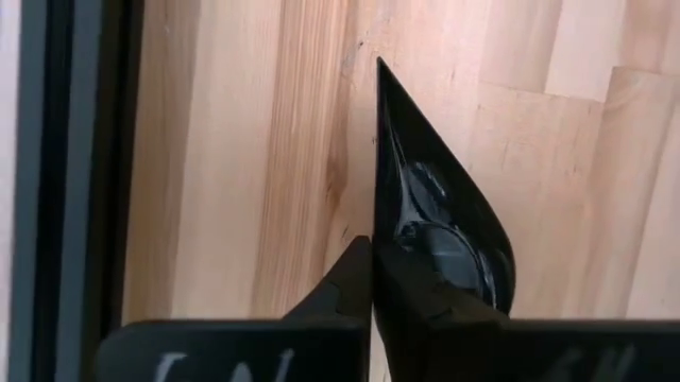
Operator: Give me the range from the camera to the point at (454, 94). No need to be exact. Spell it out.
Robot: Eleven centimetres
Operator: Give the depth of the held teardrop plate located at (431, 233) relative to the camera. No need to be exact. Spell it out.
Robot: Eleven centimetres
Operator: distance from camera to the point at (564, 87)? No need to be exact. Spell it out.
Robot: Eleven centimetres
Operator: How far is it from the held teardrop plate located at (431, 233) over to the point at (454, 94)? No need to be exact. Spell it out.
Robot: Five centimetres
Operator: How long would a straight line from the point at (119, 106) to the point at (466, 136) be? No need to be exact. Spell it out.
Robot: Eleven centimetres
Operator: What depth would a depth sensor at the camera report for the point at (584, 278)? No need to be exact. Spell it out.
Robot: Twelve centimetres
Operator: depth of the point at (466, 136)
No need to be exact. Spell it out.
Robot: Eleven centimetres
